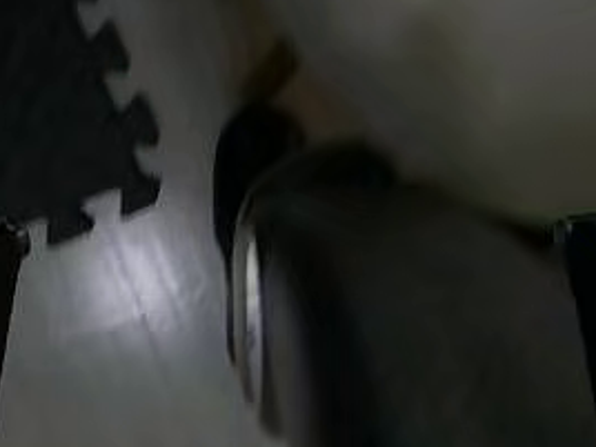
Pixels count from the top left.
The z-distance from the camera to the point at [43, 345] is 63.0 centimetres.
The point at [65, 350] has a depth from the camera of 64.2 centimetres.
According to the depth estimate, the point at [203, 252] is 62.2 centimetres from the camera.
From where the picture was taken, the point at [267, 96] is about 61.0 centimetres away.
